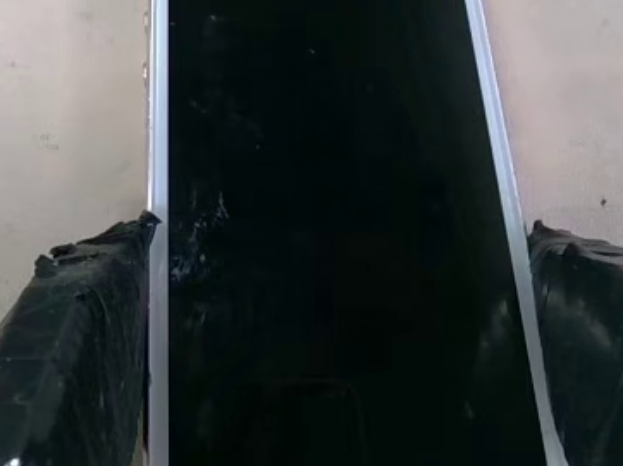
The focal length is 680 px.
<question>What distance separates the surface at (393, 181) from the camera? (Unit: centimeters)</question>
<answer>Around 10.6cm</answer>
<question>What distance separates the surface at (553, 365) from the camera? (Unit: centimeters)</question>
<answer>Around 9.3cm</answer>
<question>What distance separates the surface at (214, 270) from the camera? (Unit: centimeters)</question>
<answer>Around 10.0cm</answer>
